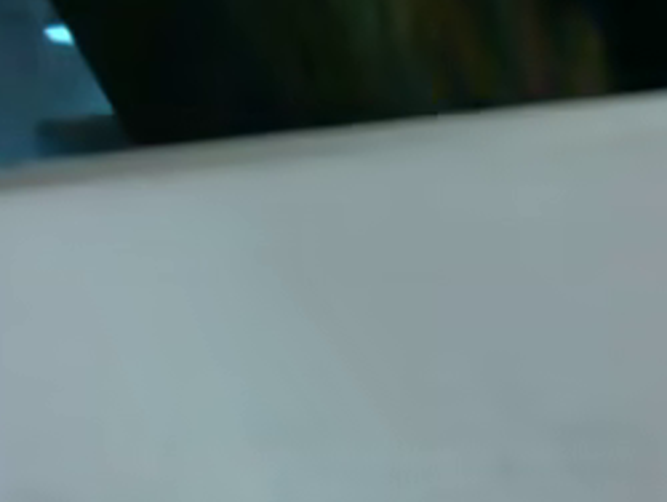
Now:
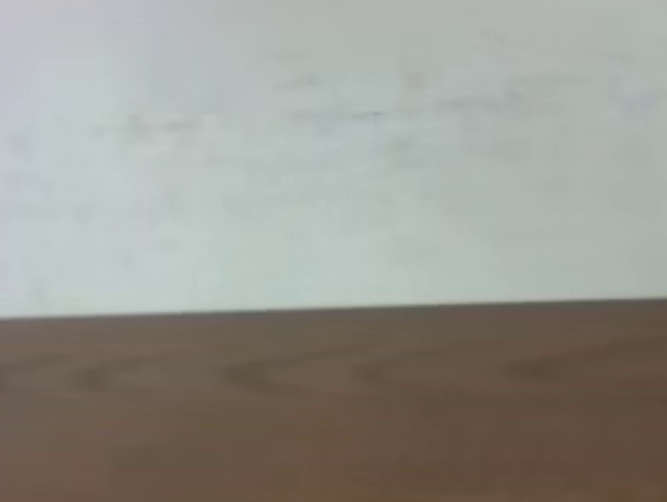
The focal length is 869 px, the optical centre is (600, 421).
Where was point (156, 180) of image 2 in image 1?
[284, 485]
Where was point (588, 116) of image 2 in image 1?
out of view
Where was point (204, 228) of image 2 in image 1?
out of view
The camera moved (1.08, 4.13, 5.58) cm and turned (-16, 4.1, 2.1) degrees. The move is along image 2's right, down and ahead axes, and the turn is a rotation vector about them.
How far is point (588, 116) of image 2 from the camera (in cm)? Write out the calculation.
Match in image 1: out of view, so can't triangulate
Estimated depth ≈ 55.3 cm
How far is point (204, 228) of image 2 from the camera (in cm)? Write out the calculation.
Match in image 1: out of view, so can't triangulate
Estimated depth ≈ 62.5 cm
